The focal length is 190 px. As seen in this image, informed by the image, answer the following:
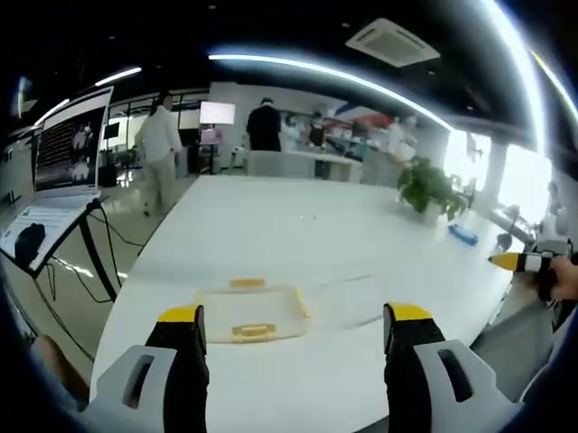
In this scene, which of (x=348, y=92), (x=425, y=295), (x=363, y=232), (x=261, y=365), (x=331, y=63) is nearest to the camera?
(x=261, y=365)

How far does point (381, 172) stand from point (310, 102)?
394.0 centimetres

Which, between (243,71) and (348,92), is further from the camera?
(348,92)

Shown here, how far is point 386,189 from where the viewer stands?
1.360m

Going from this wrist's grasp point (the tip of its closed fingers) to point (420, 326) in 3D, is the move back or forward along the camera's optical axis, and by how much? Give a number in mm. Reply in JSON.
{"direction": "back", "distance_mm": 56}

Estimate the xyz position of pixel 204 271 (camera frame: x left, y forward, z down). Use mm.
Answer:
(180, 343, 108)

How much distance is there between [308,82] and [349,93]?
3.967 ft

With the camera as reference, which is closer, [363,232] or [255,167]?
[363,232]

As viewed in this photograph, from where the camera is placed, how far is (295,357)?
21.0 centimetres

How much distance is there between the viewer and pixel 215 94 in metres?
3.824

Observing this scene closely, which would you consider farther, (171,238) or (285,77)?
(285,77)

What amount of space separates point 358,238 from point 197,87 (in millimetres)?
5434

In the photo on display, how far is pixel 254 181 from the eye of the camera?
104.1 centimetres

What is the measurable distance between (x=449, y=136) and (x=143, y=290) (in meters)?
6.492

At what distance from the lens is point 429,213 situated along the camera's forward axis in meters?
0.705

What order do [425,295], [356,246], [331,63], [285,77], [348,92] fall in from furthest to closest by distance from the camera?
[348,92], [285,77], [331,63], [356,246], [425,295]

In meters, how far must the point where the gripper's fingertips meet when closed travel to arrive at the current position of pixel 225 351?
0.178

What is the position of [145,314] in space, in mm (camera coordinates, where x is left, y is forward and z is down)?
(243, 212, 158)

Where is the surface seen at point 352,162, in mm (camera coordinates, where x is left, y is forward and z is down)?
(-1025, 3178, -970)

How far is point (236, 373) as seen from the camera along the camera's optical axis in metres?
0.174

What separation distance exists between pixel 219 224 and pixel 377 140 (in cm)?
503.6

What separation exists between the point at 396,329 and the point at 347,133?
19.028ft

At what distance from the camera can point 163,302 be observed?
0.248 meters

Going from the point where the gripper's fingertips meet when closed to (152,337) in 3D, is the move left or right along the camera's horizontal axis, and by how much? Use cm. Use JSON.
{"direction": "left", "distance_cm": 6.3}

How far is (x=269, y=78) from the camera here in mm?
3908

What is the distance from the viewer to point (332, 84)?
410.6cm

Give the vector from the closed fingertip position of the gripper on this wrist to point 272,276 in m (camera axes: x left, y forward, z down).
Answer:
(0.041, 0.241, 0.065)
